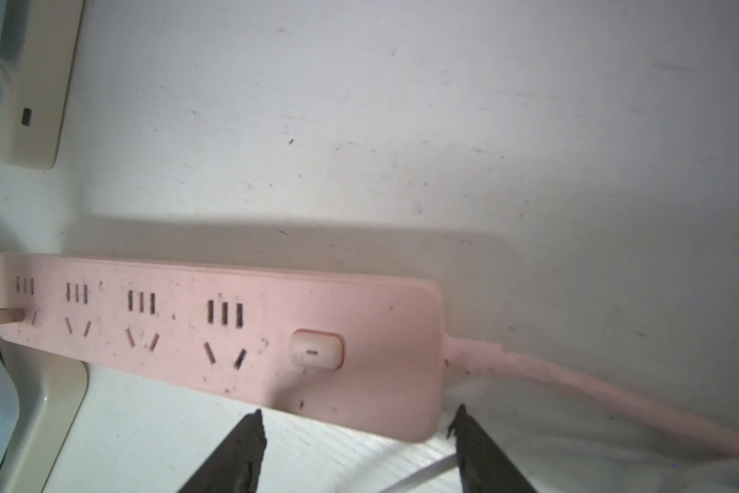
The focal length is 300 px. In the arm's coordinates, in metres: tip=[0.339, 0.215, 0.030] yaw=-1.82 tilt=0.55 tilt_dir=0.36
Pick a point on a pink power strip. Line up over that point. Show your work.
Pink power strip: pixel (325, 347)
Going straight down, the gripper lands at: (355, 433)
Offset right in the picture ≈ -0.008 m
Offset up in the picture ≈ 0.026 m
Picture right, in the arm's axes = (cos(yaw), sin(yaw)) = (cos(-1.82), sin(-1.82)) = (-0.247, -0.969)
Picture up, in the arm's axes = (-sin(yaw), cos(yaw)) = (0.969, -0.247)
Move = offset right × picture right + offset up × picture up = -0.008 × (-0.247, -0.969) + 0.026 × (0.969, -0.247) = (0.027, 0.001) m
New position = tip + move = (0.339, 0.215) + (0.027, 0.001) = (0.366, 0.216) m
Distance to move = √(0.027² + 0.001²) = 0.027 m
Already lined up (within 0.02 m)? 0.027 ≥ 0.02, so no
